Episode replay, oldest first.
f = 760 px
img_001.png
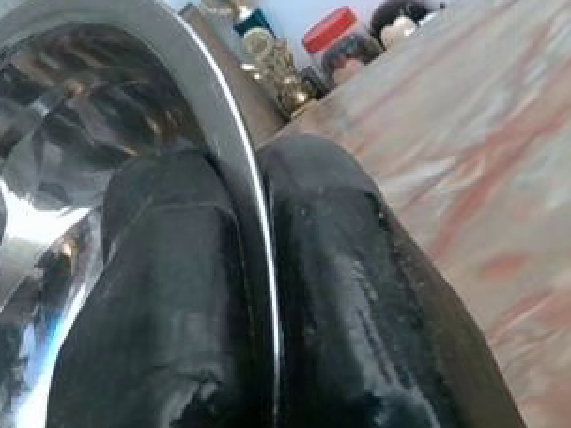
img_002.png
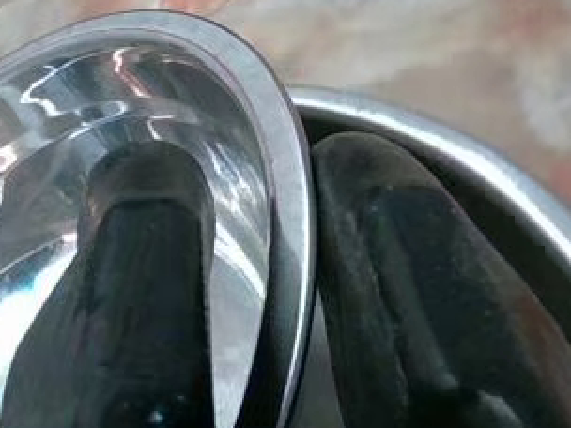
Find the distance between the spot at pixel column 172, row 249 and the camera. About 71 mm.
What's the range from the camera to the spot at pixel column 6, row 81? About 155 mm.
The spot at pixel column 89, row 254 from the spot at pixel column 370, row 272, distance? About 27 mm.
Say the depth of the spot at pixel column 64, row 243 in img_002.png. About 173 mm.
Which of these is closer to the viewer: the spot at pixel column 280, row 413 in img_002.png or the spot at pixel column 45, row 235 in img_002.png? The spot at pixel column 280, row 413 in img_002.png.
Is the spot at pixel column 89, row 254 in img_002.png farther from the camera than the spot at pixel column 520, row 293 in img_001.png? Nope.
